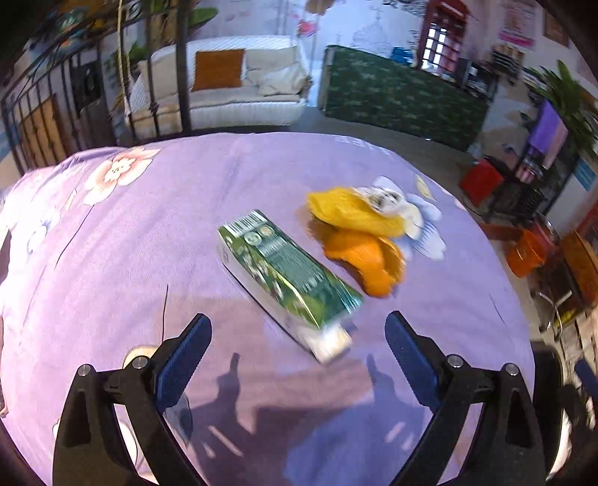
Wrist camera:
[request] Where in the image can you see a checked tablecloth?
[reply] I can't spot any checked tablecloth.
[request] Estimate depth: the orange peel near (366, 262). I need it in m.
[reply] 0.209m.
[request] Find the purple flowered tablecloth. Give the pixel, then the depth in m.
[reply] (157, 239), 0.213m
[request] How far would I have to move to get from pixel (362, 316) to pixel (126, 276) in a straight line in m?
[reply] 0.230m.
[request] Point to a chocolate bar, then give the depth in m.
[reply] I don't see a chocolate bar.
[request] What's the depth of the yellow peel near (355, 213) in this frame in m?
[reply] 0.211m.
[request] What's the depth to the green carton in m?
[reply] 0.161m.
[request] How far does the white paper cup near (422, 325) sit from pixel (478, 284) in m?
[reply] I'd need a view that shows the white paper cup, and this one doesn't.
